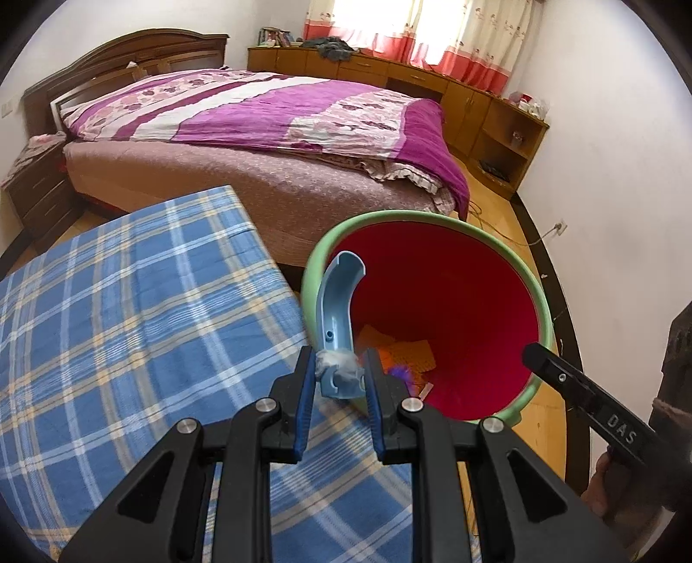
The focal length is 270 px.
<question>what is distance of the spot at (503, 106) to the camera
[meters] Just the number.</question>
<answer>1.63</answer>
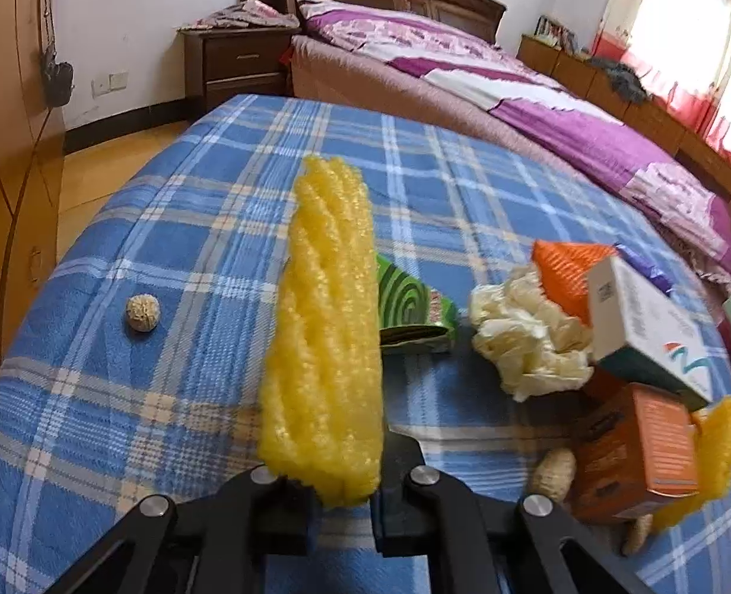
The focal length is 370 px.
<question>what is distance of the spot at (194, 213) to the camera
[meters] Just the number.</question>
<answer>0.20</answer>
